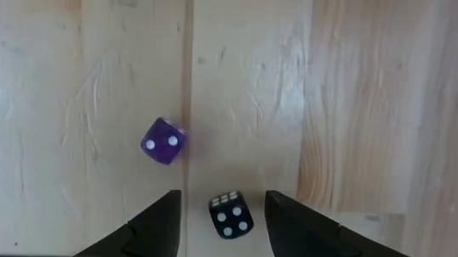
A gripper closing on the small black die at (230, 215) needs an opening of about 0.014 metres.
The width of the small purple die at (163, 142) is 0.013 metres.
